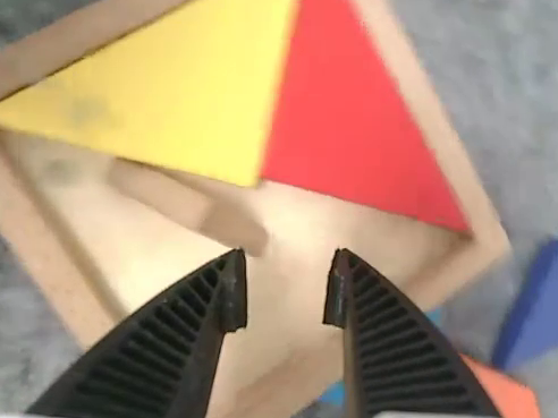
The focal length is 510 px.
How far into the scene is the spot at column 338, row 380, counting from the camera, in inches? Approx. 5.9 in.
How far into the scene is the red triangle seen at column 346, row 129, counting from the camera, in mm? Approx. 146 mm.
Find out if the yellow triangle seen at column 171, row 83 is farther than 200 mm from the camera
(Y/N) N.
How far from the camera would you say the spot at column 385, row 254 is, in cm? Approx. 16.0 cm.
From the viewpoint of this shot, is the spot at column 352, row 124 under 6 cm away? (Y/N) N.
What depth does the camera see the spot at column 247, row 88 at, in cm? Approx. 13.7 cm.
